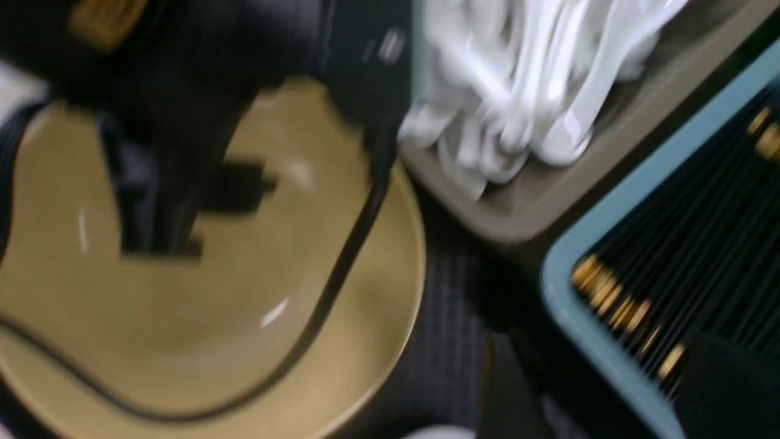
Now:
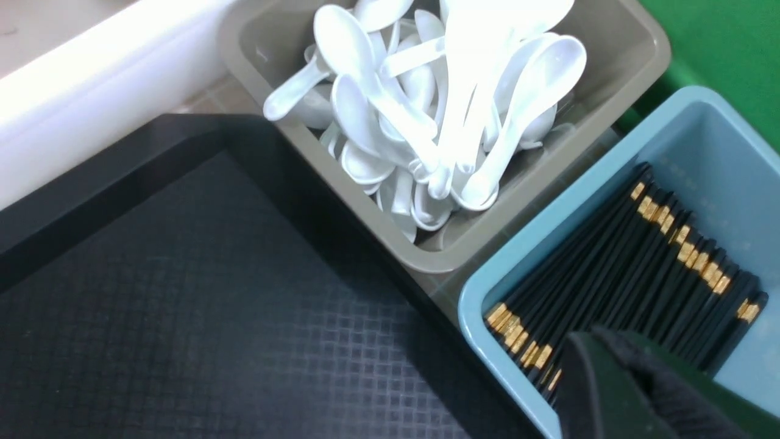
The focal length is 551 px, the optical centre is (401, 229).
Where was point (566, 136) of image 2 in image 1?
[678, 62]
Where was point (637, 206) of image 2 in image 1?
[754, 142]
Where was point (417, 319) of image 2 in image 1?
[489, 282]
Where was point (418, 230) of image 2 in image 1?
[487, 184]
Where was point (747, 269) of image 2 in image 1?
out of view
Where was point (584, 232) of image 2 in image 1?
[690, 173]
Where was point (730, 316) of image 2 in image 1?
out of view
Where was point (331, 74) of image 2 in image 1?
out of view
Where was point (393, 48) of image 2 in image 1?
out of view
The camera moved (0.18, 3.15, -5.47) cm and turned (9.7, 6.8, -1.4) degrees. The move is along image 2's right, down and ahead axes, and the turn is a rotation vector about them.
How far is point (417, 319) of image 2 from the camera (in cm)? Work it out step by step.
Same point in image 1: (489, 282)
Lens distortion: small
With the camera's turn undone = (489, 282) rotated by (-9.7, -6.8, 1.4) degrees = (422, 379)
Disparity in y = 379 - 319 = 60 px
Pixels from centre = 379 - 229 = 150 px
Depth = (focal length · move down - pixels from centre · move ahead) / disparity = (551 · 3.15 - 150 · (-5.47)) / 60 = (1735.65 - (-820.5)) / 60 = 2556.15 / 60 = 42.6 cm
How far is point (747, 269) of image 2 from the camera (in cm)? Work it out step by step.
Same point in image 1: out of view, so can't triangulate
Estimated depth ≈ 50.5 cm
